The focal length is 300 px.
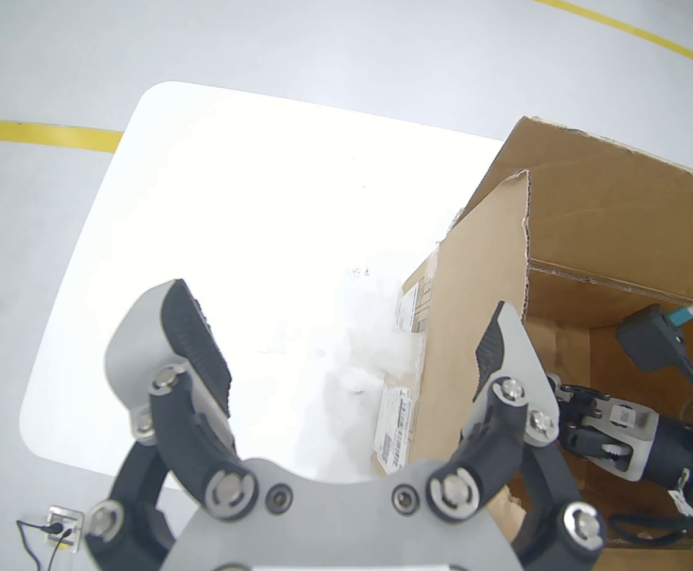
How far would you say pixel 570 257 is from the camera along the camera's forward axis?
0.883 feet

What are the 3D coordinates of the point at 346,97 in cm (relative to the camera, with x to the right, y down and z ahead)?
(-0.1, -82.0, 128.6)

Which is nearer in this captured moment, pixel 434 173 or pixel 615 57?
pixel 434 173

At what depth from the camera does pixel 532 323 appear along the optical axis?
428mm

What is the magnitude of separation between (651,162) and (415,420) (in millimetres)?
246

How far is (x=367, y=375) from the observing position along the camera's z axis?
39.8cm

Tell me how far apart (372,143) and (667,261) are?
0.404 m

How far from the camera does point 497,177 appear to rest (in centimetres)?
21.1

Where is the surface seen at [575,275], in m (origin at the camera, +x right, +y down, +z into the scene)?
(0.224, -0.010, 0.284)

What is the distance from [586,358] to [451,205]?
30.4cm

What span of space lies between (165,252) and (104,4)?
1.877 m

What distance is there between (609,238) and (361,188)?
321 mm

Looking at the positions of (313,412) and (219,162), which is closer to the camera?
(313,412)

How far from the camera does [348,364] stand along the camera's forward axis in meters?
0.399

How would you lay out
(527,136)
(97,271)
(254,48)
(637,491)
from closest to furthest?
1. (527,136)
2. (637,491)
3. (97,271)
4. (254,48)

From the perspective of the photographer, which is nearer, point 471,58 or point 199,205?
point 199,205

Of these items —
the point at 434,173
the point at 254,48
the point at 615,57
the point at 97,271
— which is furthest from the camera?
the point at 615,57

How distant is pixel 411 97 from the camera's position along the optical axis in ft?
4.319

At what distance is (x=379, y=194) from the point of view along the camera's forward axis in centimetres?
46.7

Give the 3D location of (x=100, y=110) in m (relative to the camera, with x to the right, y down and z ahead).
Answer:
(-1.024, -0.728, 1.172)

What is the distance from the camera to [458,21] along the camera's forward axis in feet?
4.835

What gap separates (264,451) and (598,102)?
2084mm

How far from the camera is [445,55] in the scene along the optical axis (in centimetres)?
140.2
